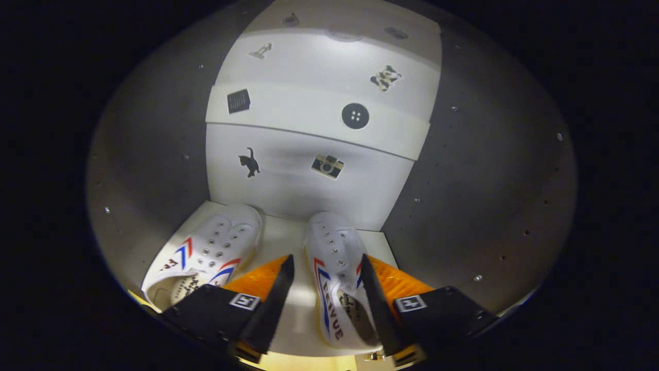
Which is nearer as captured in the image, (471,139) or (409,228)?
(471,139)

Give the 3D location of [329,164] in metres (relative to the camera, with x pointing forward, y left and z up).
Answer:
(0.242, 0.006, 0.047)

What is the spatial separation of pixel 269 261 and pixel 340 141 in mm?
209

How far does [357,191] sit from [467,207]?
0.551 feet

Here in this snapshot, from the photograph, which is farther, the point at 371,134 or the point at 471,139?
the point at 371,134

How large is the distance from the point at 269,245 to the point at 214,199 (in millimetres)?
161

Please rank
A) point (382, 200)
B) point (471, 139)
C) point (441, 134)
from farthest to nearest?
point (382, 200)
point (441, 134)
point (471, 139)

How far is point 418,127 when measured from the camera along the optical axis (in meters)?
0.21

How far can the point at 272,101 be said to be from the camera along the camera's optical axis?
0.624 ft

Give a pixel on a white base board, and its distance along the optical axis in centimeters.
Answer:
(280, 234), 24.6 centimeters

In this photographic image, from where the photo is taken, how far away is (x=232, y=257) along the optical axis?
0.470 ft

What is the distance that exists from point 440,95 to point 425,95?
25mm

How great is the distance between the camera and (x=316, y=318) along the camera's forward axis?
13.2cm

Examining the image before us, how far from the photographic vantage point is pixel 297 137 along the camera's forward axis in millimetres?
220

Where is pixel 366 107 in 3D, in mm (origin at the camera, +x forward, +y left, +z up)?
(202, -44, 133)

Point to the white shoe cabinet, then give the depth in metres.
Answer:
(309, 190), 0.262 metres

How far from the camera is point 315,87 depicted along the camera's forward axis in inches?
7.27

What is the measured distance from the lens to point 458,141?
0.15 meters

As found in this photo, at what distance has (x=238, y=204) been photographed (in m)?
0.27
